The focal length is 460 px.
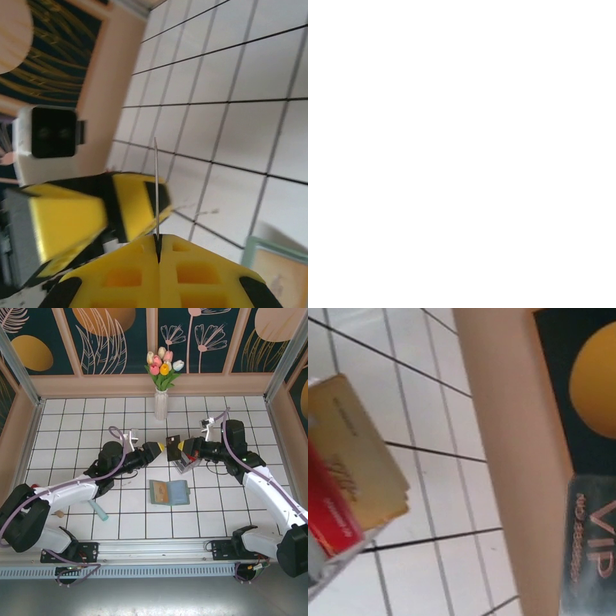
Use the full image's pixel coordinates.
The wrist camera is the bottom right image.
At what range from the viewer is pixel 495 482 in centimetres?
69.1

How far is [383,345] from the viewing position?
0.51m

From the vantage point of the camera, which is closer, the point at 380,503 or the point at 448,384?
the point at 380,503

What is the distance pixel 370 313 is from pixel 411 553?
254 mm

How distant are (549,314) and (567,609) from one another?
26.82 inches

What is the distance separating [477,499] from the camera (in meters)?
0.61

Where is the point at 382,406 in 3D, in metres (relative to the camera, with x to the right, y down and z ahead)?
(-0.077, -0.054, 0.473)

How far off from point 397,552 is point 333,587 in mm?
88

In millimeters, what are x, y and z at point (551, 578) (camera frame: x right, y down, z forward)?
(137, 180, 679)

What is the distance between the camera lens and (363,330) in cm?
48.5

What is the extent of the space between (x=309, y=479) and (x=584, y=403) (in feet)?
1.66

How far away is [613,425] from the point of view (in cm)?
66.5

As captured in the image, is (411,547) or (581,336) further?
(581,336)

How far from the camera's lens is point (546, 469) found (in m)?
0.70

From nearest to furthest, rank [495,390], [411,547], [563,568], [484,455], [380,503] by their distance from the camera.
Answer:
[563,568] < [380,503] < [411,547] < [484,455] < [495,390]

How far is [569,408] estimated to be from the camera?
69.6 cm

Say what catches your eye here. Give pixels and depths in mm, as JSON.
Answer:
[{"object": "tan card", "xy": [353, 457], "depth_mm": 294}]

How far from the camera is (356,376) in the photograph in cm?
45.0
